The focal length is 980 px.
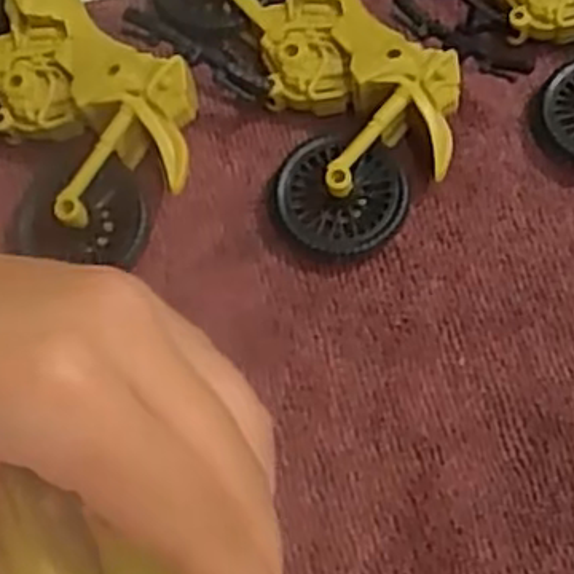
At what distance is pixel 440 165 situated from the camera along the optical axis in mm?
271

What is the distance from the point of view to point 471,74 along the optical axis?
28.9 centimetres

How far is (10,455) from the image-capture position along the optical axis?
17.6cm

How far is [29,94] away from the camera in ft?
0.905

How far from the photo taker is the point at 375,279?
0.885ft

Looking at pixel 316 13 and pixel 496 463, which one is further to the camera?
pixel 316 13

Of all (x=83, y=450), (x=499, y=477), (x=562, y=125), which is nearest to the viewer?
(x=83, y=450)

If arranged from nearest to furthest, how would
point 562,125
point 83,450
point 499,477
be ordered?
1. point 83,450
2. point 499,477
3. point 562,125

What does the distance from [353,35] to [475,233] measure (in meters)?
0.067

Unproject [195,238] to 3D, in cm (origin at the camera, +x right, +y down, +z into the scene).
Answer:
(-2.6, -1.4, 27.8)

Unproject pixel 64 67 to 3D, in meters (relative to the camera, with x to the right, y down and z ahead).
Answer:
(-0.062, -0.061, 0.273)

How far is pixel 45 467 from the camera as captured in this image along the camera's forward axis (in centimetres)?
17.5

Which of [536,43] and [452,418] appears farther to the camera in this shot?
[536,43]

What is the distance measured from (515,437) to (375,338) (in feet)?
0.148

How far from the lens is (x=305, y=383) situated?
0.260 meters

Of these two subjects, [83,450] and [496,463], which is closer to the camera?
[83,450]

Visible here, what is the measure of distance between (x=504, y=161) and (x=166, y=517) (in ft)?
0.506

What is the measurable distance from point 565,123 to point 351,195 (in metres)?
0.067

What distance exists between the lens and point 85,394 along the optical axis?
174 mm

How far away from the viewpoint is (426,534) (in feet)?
0.802

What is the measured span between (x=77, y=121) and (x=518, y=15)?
132 millimetres

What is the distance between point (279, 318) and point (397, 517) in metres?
0.062

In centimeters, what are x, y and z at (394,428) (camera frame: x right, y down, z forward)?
(2.8, 3.7, 25.5)
